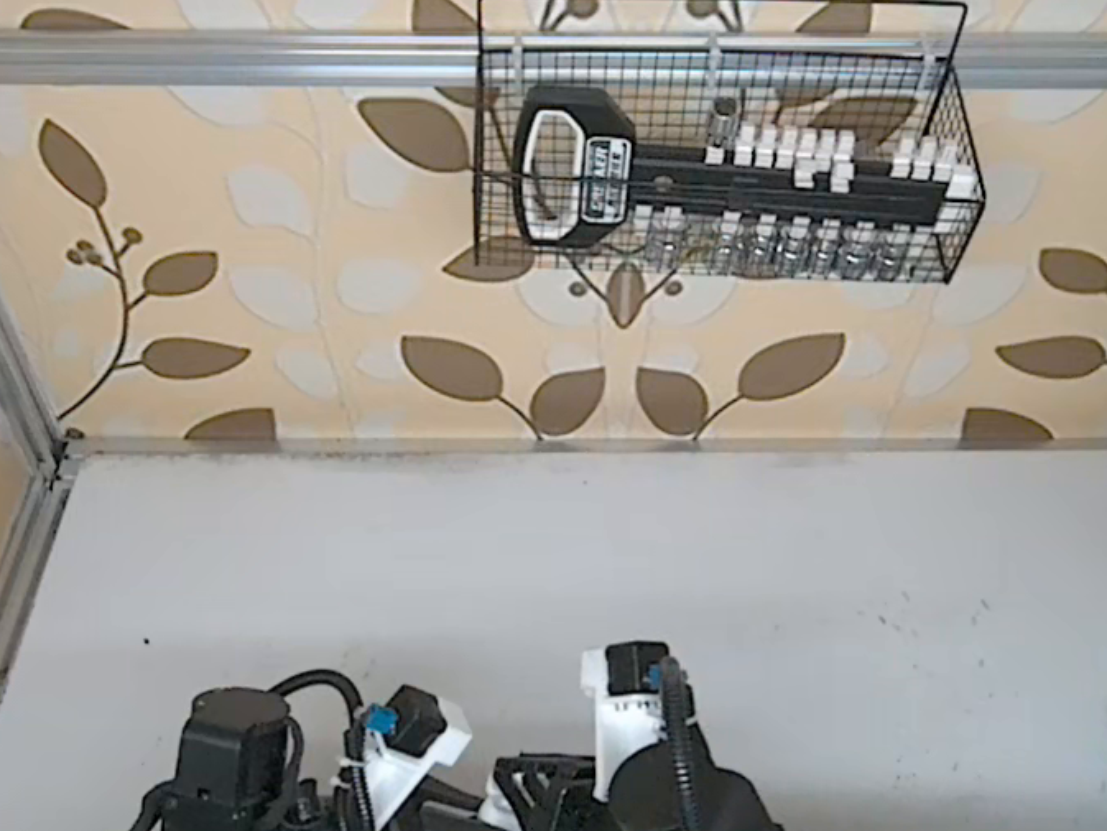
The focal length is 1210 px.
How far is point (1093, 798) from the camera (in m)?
0.98
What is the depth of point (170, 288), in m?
1.12
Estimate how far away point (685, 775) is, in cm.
55.6
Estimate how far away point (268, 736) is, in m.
0.69
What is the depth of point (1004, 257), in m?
1.08
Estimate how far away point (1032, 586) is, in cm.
112.0
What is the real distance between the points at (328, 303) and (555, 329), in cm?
21.4
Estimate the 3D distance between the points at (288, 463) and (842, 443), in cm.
56.8
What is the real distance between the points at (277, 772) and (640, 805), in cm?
22.9
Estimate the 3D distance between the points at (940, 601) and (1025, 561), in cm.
9.8
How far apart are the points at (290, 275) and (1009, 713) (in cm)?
74.2
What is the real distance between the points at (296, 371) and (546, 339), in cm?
25.0
